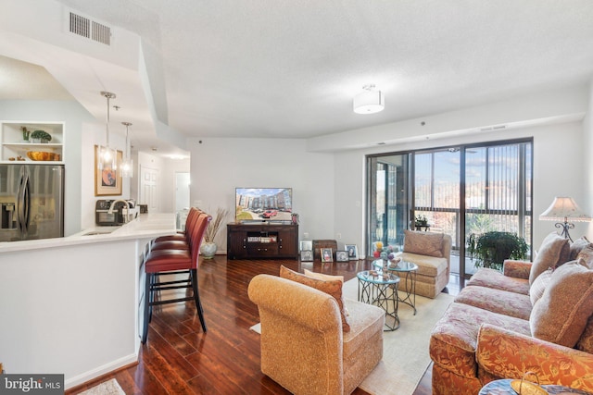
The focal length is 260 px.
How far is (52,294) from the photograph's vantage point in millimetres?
1794

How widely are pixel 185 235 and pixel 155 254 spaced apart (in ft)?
3.52

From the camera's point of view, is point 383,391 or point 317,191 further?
point 317,191

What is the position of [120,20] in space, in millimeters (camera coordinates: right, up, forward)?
(-1294, 1304, 1924)

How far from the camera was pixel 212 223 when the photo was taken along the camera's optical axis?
19.0 feet

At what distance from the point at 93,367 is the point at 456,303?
9.63 feet

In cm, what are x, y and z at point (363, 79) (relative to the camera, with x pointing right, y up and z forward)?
(74, 131, 288)

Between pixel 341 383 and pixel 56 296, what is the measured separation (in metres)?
1.99

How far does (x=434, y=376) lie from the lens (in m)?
1.68

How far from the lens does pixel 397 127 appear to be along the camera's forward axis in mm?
4594

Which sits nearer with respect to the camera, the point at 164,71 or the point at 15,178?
the point at 164,71

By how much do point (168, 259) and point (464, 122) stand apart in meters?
4.33

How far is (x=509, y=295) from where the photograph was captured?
239 centimetres

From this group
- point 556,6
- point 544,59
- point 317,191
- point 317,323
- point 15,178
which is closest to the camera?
point 317,323

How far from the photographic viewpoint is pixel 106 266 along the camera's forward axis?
2.01 meters

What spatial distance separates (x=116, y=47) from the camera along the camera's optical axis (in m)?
1.97

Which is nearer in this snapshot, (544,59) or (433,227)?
(544,59)

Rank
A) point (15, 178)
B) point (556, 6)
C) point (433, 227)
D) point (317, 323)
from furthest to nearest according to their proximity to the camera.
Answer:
point (433, 227) → point (15, 178) → point (556, 6) → point (317, 323)

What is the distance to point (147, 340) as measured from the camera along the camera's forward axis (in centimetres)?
242

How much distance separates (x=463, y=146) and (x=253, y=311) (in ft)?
13.7

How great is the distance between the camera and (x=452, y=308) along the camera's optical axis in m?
2.14

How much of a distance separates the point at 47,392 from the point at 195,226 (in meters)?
1.53

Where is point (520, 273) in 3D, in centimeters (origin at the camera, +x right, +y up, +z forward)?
(250, -85, 292)
